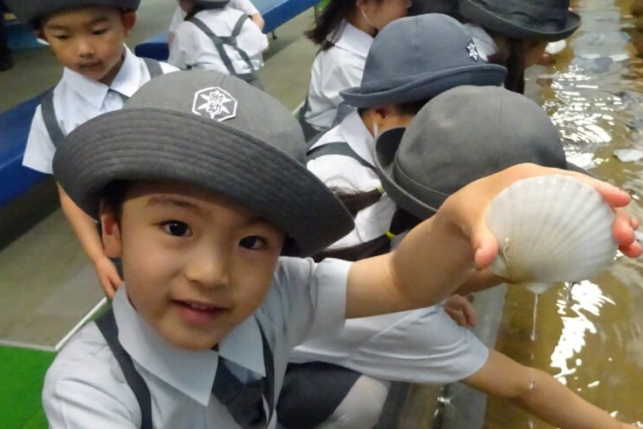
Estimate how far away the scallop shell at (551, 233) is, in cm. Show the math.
Opposite edges: (485, 220), (614, 220)
Actual size ~ 11.6 cm
Apparent size = 614 - 485 = 129 px
Focal length ~ 650 px
Distance from the camera = focal length * actual size / apparent size = 650 * 11.6 / 129 = 58.4 cm
